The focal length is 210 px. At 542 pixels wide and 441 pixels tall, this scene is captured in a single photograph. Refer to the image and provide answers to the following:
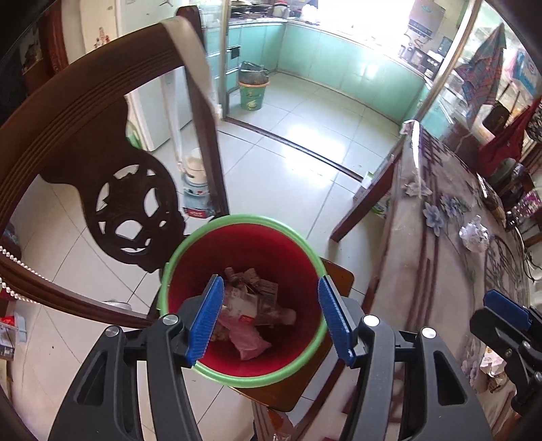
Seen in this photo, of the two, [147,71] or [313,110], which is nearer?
[147,71]

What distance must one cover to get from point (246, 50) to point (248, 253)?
6.586 feet

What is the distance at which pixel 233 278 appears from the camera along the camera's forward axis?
433 millimetres

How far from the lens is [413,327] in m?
0.193

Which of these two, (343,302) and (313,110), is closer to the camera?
(343,302)

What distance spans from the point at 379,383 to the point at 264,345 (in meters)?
0.334

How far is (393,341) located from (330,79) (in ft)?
8.886

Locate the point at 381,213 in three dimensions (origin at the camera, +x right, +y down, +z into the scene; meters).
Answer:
(0.710, -0.095, 1.208)

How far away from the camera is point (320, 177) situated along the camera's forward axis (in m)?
1.295

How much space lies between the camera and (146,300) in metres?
0.825

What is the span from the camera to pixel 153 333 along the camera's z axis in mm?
64

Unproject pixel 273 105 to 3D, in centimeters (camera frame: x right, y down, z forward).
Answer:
(2.0, -111.3, 166.1)

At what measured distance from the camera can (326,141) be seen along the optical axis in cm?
150.0

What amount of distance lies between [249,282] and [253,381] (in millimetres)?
249

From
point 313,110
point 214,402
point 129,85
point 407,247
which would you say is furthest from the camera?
point 313,110

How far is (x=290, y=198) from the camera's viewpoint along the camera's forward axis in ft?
3.883

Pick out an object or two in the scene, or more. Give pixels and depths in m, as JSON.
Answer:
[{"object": "wooden chair seat", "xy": [339, 275], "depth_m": 0.545}]

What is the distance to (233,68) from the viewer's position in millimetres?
1412
